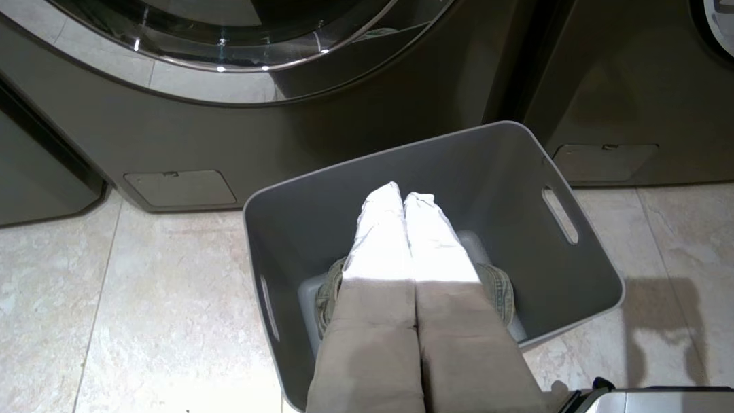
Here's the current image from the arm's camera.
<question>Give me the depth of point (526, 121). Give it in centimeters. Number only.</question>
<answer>70.2</answer>
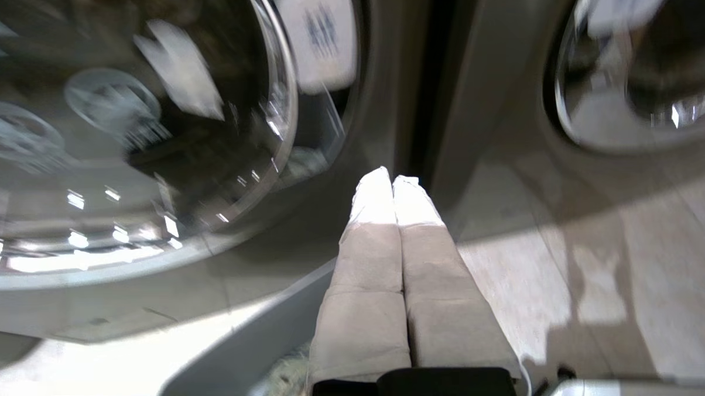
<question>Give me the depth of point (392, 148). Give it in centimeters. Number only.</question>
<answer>47.4</answer>
